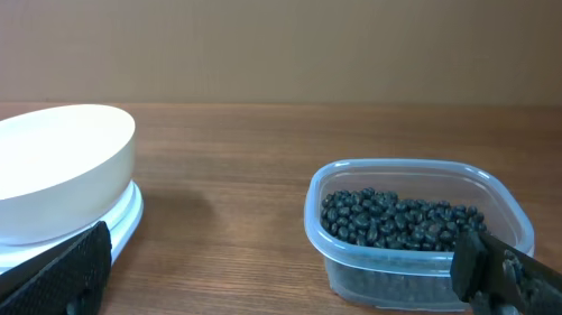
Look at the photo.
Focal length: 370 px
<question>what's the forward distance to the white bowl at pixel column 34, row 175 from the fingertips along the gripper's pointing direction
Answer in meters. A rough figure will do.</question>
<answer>0.24 m from the fingertips.</answer>
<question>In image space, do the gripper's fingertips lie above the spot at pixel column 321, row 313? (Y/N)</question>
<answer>Y.</answer>
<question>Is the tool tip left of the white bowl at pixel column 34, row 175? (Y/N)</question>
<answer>N</answer>
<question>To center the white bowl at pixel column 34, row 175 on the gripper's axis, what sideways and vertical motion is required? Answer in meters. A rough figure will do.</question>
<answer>It's 0.26 m to the left and 0.14 m down in the gripper's frame.</answer>
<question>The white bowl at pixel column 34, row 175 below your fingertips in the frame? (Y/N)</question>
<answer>N.</answer>
